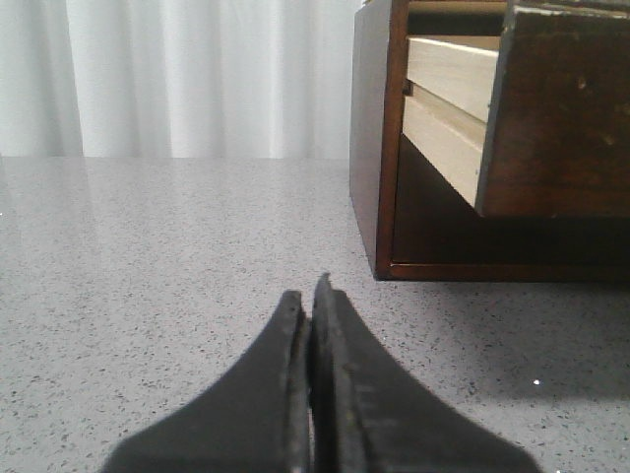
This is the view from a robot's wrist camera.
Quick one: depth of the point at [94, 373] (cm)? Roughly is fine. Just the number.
27
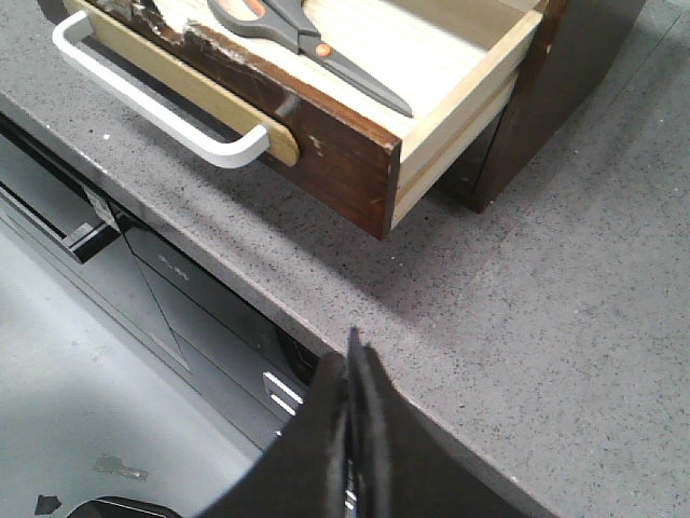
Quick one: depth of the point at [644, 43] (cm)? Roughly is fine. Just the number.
60
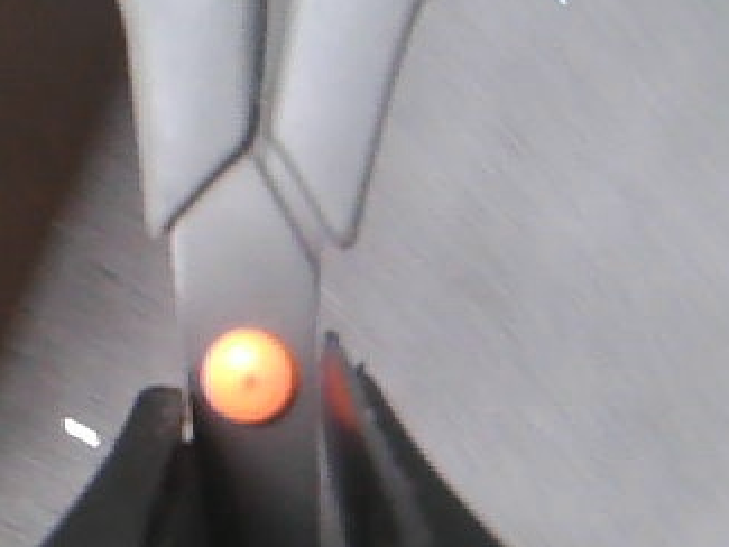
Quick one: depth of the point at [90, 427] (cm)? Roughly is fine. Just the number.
43
